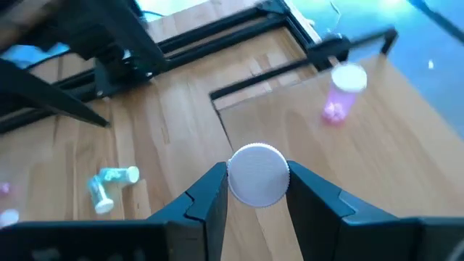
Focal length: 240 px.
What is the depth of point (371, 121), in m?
0.22
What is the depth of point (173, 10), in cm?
59.5
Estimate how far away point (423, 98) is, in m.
0.23
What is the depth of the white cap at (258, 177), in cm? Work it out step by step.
Actual span ≈ 2.7 cm
Opposite edges: (258, 143), (258, 206)
Span in the image = 206 − 143 = 63 px
Depth = focal length × actual span ÷ span in the image = 240 × 2.7 ÷ 63 = 10.3 cm
